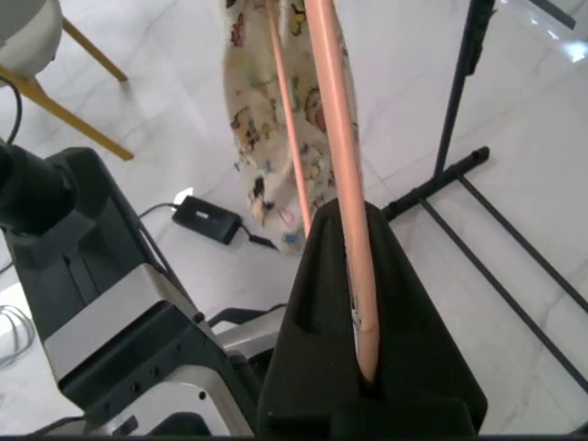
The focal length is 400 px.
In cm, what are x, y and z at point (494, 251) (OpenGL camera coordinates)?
(56.2, -8.8, -108.0)

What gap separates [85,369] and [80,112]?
4.891ft

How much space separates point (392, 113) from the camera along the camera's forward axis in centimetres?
134.6

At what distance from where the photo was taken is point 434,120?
1.30m

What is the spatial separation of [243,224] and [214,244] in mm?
106

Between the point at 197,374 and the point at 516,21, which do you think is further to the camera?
the point at 516,21

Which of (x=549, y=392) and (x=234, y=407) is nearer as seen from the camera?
(x=234, y=407)

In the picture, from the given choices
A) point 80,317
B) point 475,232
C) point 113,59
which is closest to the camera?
point 80,317

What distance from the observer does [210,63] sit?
160.7 cm

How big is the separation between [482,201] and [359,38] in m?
0.81

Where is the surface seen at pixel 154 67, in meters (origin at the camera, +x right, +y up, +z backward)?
(-0.571, 0.629, -1.653)

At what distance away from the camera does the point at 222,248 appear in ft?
4.07

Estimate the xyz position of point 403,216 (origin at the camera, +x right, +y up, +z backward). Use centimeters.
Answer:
(33.0, 1.3, -117.6)

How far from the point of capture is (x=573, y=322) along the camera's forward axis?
96.5 centimetres

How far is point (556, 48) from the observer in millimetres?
1345

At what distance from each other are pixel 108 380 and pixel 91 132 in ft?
3.66

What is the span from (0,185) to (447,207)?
1068 mm

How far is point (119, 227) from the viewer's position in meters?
0.46

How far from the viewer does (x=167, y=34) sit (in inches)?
68.17

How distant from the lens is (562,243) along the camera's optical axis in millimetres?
1055

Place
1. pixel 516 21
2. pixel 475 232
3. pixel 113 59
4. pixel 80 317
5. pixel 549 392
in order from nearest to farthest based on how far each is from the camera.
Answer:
pixel 80 317
pixel 549 392
pixel 475 232
pixel 516 21
pixel 113 59

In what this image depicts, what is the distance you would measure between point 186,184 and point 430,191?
79.9 cm

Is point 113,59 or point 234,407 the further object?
point 113,59
